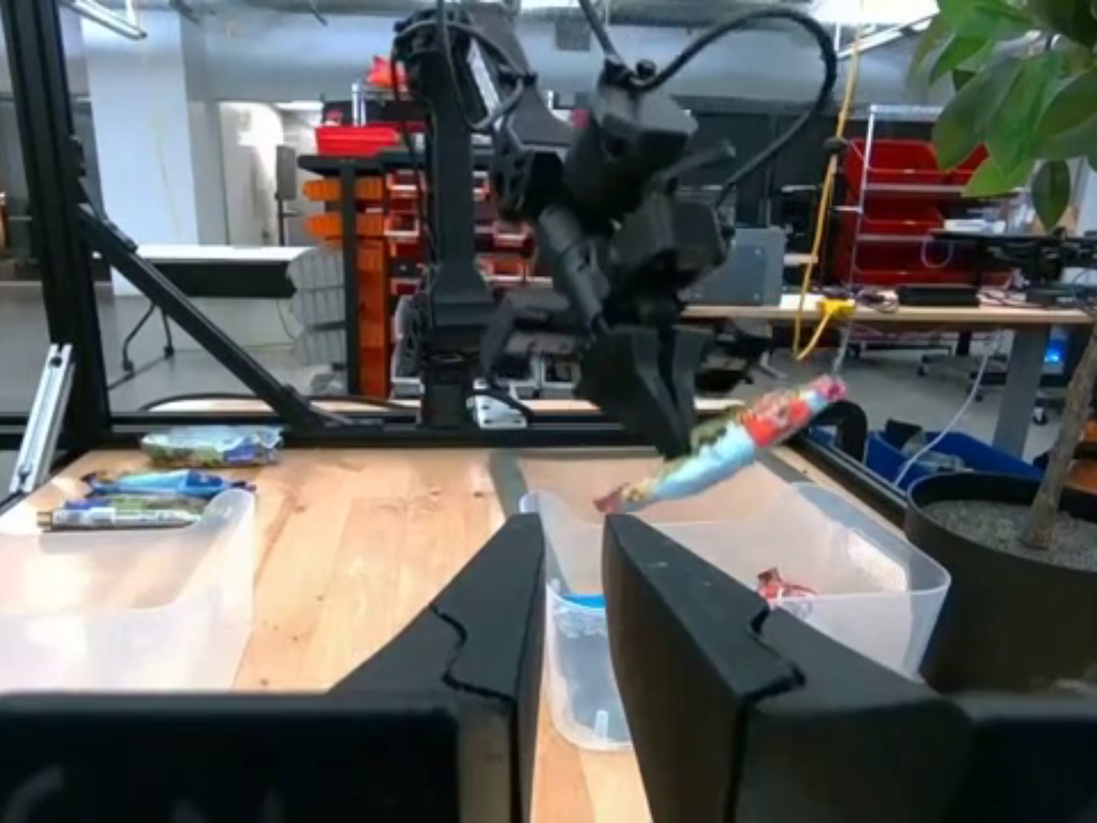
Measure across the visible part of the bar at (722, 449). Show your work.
Actual size: about 2.9 cm
Edges: (707, 423), (736, 472)
Apparent size = sqrt((736 - 707)^2 + (472 - 423)^2) = 57 px
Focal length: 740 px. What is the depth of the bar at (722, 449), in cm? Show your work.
Depth = focal length * actual size / apparent size = 740 * 2.9 / 57 = 37.6 cm
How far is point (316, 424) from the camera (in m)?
0.769
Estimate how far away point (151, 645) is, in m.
0.320
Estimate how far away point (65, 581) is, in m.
0.460
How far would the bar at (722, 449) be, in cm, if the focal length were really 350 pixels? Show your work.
Depth = focal length * actual size / apparent size = 350 * 2.9 / 57 = 17.8 cm
